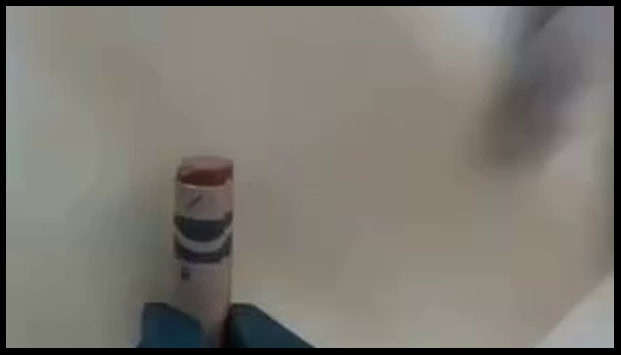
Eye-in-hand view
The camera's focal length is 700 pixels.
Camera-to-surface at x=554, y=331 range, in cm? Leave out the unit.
14.5

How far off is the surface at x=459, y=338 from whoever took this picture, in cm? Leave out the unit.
13.9

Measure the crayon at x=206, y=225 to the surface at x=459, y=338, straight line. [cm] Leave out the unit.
6.1

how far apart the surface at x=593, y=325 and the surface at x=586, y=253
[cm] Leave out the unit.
1.5

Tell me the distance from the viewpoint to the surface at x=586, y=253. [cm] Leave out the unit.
14.4

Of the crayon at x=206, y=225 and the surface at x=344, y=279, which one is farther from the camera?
surface at x=344, y=279

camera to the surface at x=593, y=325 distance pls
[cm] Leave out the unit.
14.7

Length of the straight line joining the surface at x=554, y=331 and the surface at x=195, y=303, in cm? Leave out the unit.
7.6

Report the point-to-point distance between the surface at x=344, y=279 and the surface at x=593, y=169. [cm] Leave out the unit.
4.9

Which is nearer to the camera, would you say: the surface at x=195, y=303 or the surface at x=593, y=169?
surface at x=195, y=303

